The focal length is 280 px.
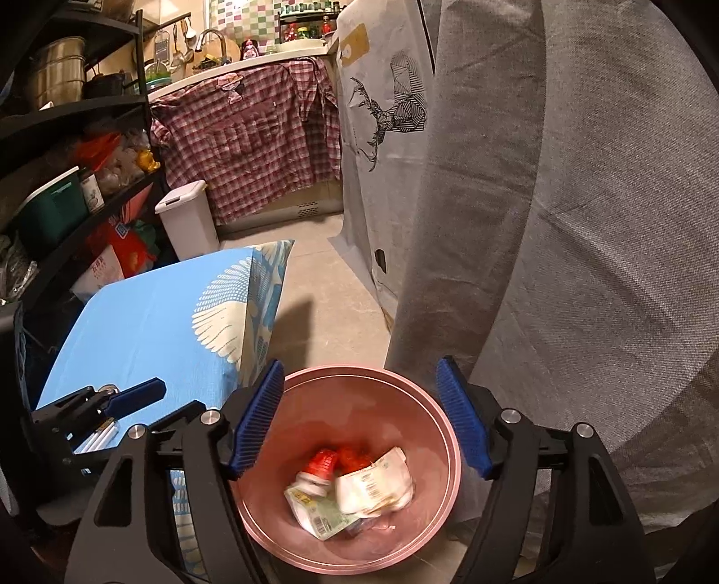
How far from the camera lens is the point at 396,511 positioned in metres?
0.34

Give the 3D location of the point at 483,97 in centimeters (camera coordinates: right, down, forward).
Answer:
(10.5, -16.8, 17.3)

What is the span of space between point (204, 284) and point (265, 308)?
12.2 centimetres

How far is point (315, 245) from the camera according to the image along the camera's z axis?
1135 mm

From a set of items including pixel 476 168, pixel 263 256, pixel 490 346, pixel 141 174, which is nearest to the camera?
pixel 476 168

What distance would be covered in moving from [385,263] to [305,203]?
0.85 meters

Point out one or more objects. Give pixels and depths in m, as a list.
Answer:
- pink basin (288, 521): 0.274 m

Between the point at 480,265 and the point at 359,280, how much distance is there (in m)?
0.68

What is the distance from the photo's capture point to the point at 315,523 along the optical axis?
0.28 m

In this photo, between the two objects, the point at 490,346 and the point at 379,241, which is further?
the point at 379,241

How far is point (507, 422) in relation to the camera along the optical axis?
6.7 centimetres

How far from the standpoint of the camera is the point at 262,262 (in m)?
0.53

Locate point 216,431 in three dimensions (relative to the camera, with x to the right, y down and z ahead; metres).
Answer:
(-0.041, 0.040, 0.065)

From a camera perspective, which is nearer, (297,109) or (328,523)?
(328,523)

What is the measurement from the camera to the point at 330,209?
4.374ft

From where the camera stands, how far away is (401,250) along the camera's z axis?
0.50m

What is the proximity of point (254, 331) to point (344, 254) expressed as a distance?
0.68 meters

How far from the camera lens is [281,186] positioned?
1.13m
